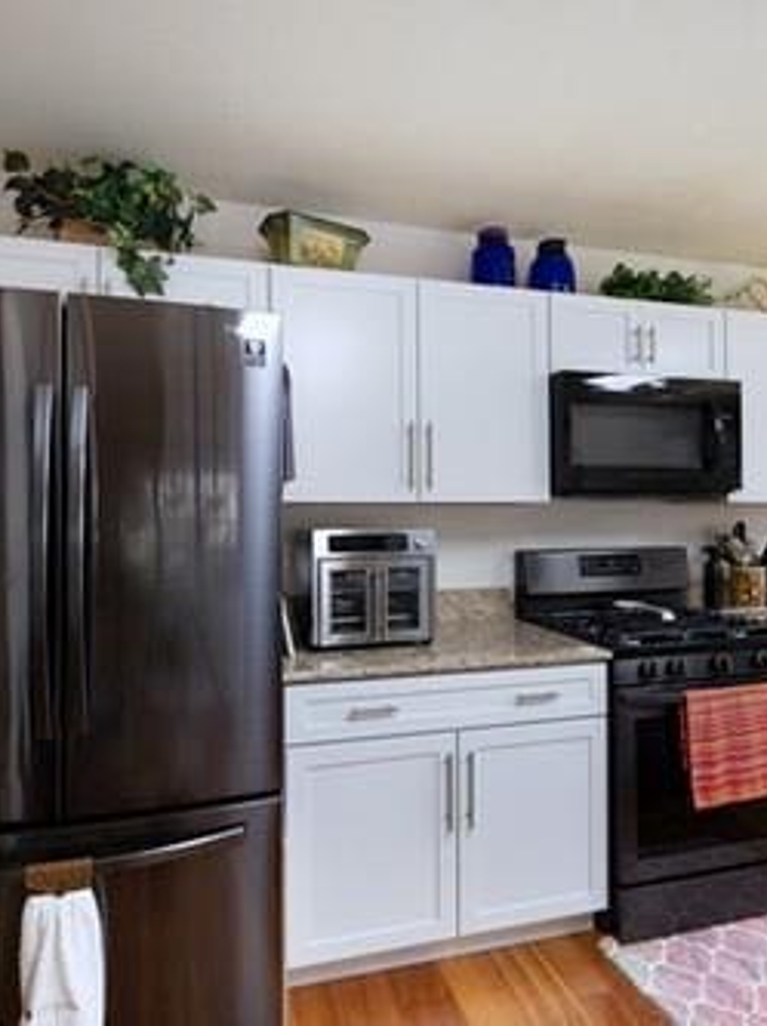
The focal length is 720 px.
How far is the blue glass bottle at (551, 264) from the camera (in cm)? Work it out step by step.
Endpoints: (551, 237), (551, 292)
True size ≈ 20.2 cm
Size in the image = 292 - 237 = 55 px
Depth = focal length × true size / size in the image = 720 × 20.2 / 55 = 264.4 cm
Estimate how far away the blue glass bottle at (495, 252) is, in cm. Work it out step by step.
Endpoints: (492, 225), (492, 285)
True size ≈ 21.9 cm
Size in the image = 285 - 225 = 60 px
Depth = focal length × true size / size in the image = 720 × 21.9 / 60 = 262.8 cm
